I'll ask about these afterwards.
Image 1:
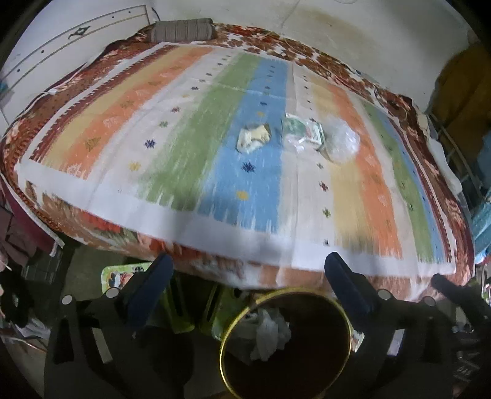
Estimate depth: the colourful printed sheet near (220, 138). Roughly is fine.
The depth is 344 millimetres.
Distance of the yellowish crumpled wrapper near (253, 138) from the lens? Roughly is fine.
It's 319 millimetres away.
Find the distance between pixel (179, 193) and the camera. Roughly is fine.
I'd say 270 millimetres.
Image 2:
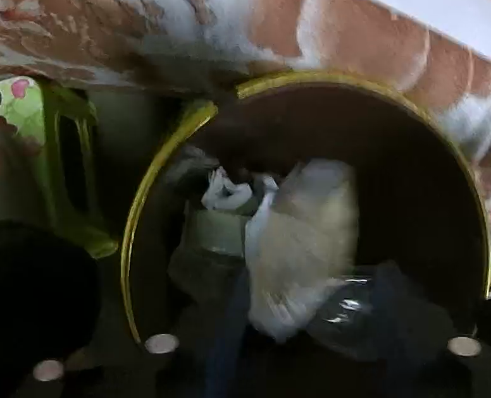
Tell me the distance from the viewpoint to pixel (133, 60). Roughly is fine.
259 millimetres, roughly.
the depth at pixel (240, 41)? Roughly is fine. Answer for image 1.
I'd say 734 millimetres.
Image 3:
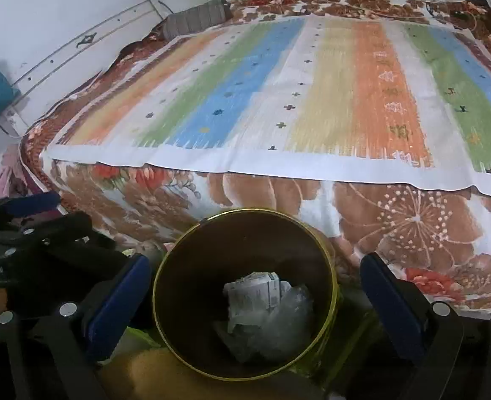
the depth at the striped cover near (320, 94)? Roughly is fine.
454 millimetres.
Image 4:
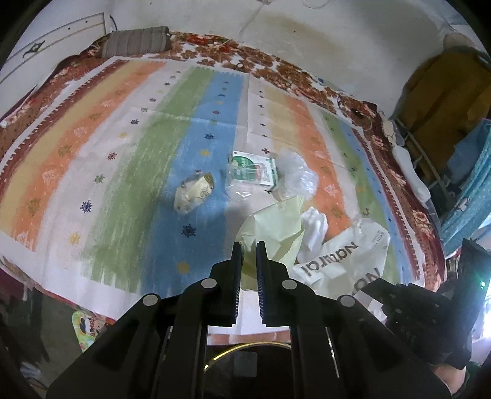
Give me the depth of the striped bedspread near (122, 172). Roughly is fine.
I'd say 288 millimetres.
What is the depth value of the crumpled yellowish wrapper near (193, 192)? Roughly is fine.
It's 285 millimetres away.
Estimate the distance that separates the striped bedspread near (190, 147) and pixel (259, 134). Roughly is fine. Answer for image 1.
It comes to 126 millimetres.
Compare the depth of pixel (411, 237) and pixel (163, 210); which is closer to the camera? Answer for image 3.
Pretty sure it's pixel (411, 237).
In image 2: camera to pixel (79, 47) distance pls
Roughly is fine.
Its depth is about 260 millimetres.
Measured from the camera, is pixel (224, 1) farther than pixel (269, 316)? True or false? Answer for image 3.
true
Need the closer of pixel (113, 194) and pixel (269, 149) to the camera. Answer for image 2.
That's pixel (269, 149).
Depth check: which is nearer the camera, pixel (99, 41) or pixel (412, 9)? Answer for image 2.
Pixel (412, 9) is in front.
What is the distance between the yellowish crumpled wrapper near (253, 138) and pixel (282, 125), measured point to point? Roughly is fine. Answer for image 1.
approx 128 millimetres
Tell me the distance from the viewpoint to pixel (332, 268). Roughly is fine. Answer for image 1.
Close to 101 millimetres.
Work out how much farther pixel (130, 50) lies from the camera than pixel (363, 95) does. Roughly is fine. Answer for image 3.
About 677 millimetres.
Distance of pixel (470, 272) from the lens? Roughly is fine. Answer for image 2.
The depth is 252 millimetres.
